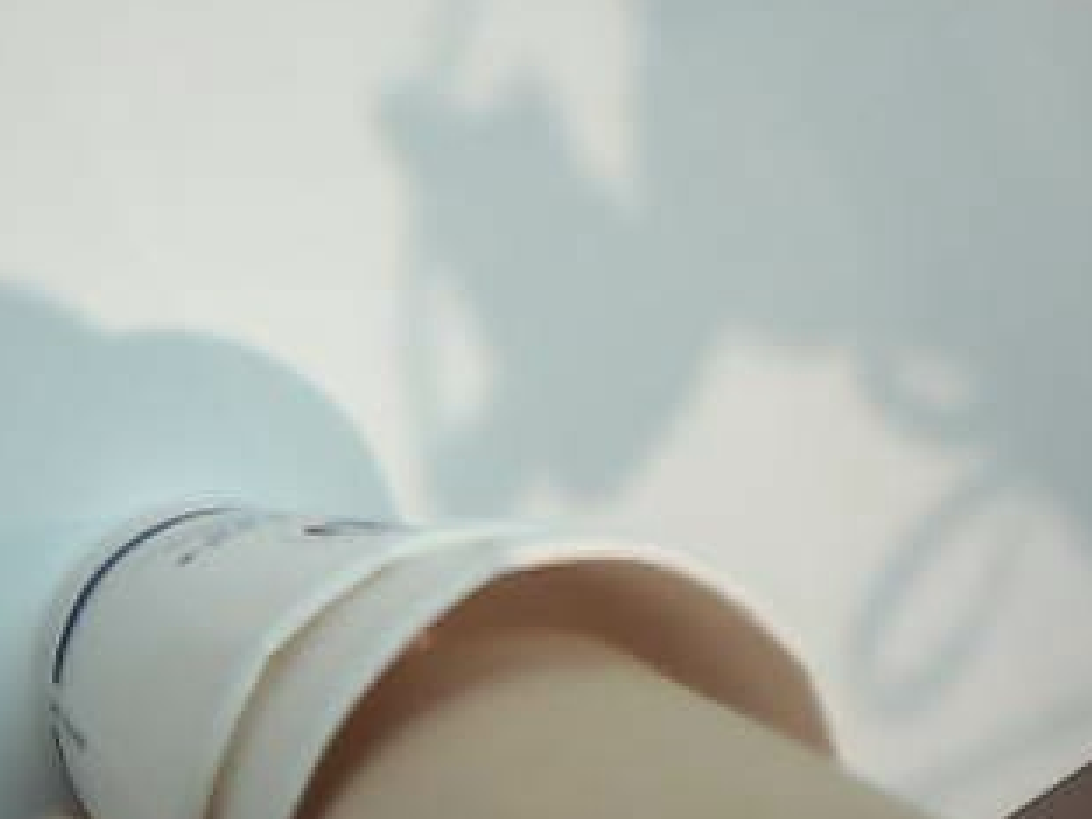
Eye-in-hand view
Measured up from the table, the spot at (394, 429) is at 0 mm.
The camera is 226 mm above the table.
